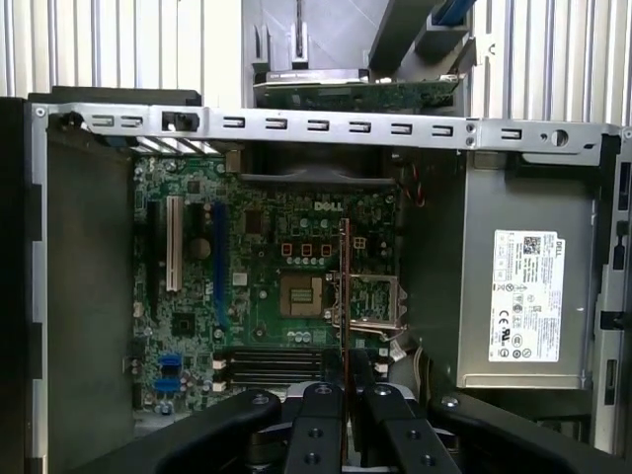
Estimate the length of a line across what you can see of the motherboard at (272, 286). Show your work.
Physical size ≈ 24.7 cm
Edges: (135, 284), (401, 288)
Apparent size = sqrt((401 - 135)^2 + (288 - 284)^2) = 266 px
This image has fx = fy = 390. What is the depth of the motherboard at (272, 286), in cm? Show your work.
Distance from the camera = focal length * physical size / apparent size = 390 * 24.7 / 266 = 36.2 cm
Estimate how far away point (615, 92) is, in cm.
37.7
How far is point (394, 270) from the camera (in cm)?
36.6
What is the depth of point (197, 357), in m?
0.37
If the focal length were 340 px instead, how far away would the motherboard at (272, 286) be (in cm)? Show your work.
Distance from the camera = focal length * physical size / apparent size = 340 * 24.7 / 266 = 31.6 cm
